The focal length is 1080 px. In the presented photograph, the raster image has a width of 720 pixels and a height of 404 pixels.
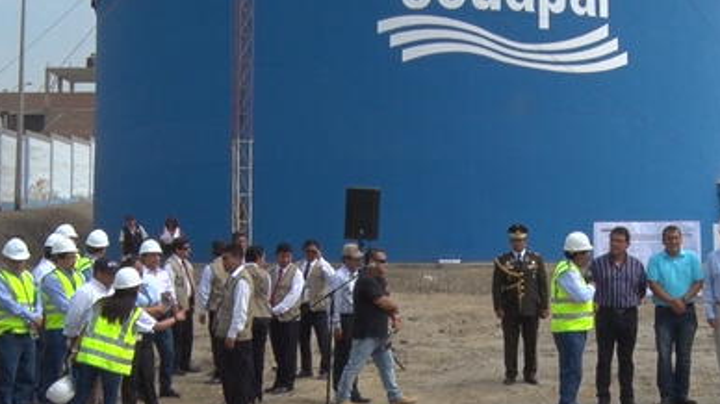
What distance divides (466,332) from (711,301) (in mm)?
6827

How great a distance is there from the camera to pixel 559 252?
23412 millimetres

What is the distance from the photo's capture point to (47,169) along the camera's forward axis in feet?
147

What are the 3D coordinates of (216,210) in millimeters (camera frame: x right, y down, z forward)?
(-3157, 179, 24005)

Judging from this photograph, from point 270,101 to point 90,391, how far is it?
15017mm

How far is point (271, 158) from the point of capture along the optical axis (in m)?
23.4

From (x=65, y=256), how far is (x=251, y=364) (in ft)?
6.87

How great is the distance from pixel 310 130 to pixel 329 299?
10.9 meters

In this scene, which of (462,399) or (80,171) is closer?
(462,399)

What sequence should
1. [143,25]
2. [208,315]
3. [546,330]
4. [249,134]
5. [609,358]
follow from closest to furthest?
1. [609,358]
2. [208,315]
3. [546,330]
4. [249,134]
5. [143,25]

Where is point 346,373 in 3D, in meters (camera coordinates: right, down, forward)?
(-0.14, 1.70, 10.81)

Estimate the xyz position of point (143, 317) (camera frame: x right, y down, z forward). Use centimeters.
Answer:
(-187, 100, 950)

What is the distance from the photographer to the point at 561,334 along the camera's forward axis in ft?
33.4

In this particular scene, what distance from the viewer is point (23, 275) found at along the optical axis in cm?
995

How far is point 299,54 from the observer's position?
23587mm

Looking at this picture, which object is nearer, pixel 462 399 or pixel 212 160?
pixel 462 399

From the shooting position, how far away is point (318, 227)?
75.7 ft

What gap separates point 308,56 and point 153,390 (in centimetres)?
1423

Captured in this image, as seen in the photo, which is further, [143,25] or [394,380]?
[143,25]

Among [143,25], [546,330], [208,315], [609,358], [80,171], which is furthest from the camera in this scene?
[80,171]

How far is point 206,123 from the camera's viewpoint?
80.3 ft

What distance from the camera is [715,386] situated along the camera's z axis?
12285 millimetres

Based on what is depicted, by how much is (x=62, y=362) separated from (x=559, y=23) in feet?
53.0
